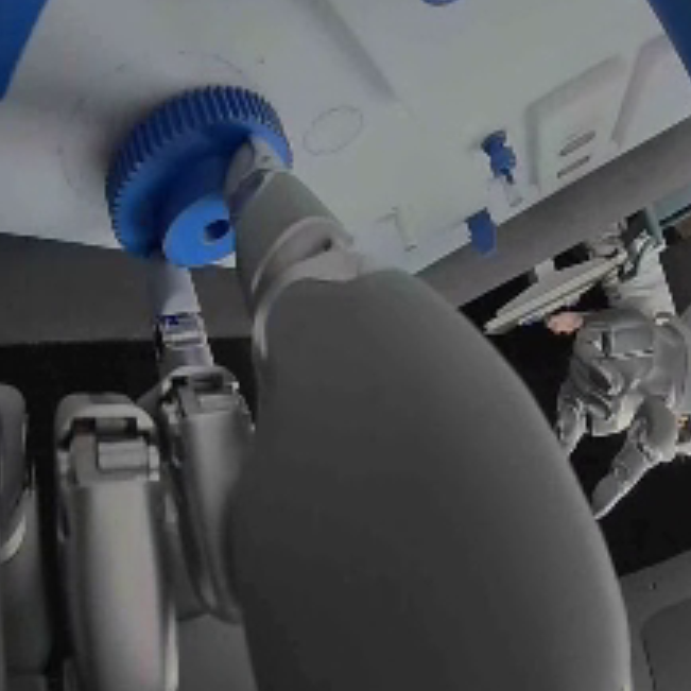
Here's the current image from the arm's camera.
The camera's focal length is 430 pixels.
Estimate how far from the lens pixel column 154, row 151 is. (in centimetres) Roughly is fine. About 10 cm
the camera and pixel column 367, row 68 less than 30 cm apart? Yep
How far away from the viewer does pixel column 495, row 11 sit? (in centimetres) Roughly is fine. About 11 cm
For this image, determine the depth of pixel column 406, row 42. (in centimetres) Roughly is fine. About 11 cm
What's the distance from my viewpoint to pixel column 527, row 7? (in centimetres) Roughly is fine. About 11 cm
